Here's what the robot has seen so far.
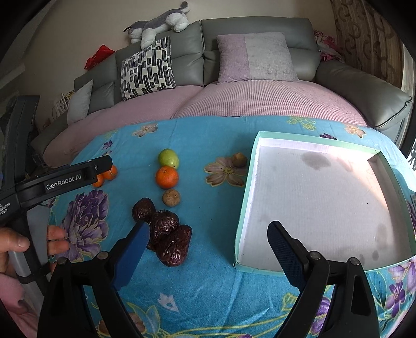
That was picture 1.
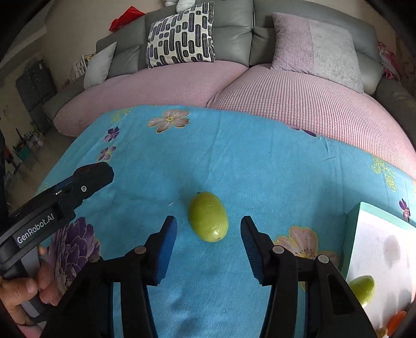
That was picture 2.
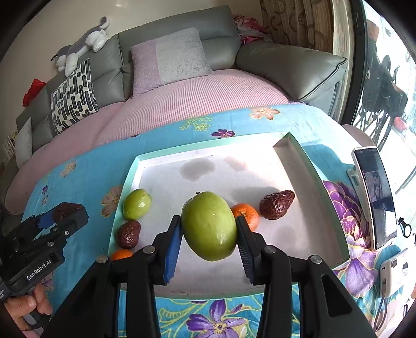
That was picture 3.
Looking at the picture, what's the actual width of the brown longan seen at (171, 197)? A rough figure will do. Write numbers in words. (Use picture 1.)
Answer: Three centimetres.
